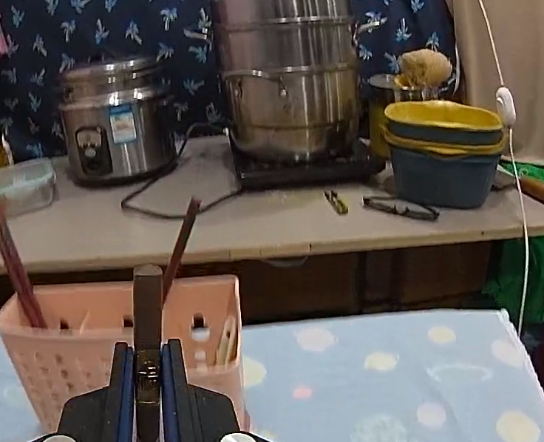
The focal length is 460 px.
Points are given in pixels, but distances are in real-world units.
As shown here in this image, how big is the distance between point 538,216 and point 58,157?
121.1cm

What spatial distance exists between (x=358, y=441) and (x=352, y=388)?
6.7cm

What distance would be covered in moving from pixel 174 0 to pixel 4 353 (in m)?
0.904

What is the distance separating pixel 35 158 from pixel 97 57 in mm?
373

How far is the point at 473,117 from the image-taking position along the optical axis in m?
0.807

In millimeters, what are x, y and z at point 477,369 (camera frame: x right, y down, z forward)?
(224, 146, 429)

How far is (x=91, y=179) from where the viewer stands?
35.53 inches

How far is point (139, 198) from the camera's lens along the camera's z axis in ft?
2.789

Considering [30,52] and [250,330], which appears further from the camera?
[30,52]

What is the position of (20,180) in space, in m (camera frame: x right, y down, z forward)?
(-0.494, -0.086, 0.810)

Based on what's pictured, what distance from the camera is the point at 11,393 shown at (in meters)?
0.409

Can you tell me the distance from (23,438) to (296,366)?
282 mm

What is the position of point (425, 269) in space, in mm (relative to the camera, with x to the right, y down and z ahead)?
(289, 84, 818)

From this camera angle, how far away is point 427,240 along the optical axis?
663mm

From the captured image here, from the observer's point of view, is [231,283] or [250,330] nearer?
[231,283]

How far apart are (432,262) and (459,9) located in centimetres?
58.5

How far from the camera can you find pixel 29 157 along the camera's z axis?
1.204 m

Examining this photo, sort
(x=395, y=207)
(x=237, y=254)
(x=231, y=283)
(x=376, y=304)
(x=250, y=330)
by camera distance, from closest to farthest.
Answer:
(x=231, y=283)
(x=250, y=330)
(x=237, y=254)
(x=395, y=207)
(x=376, y=304)

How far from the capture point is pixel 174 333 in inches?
13.95

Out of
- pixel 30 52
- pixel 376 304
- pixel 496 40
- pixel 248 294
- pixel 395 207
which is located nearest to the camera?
pixel 395 207

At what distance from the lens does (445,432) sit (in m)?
0.359

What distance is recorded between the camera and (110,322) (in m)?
0.353

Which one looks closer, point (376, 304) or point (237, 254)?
point (237, 254)
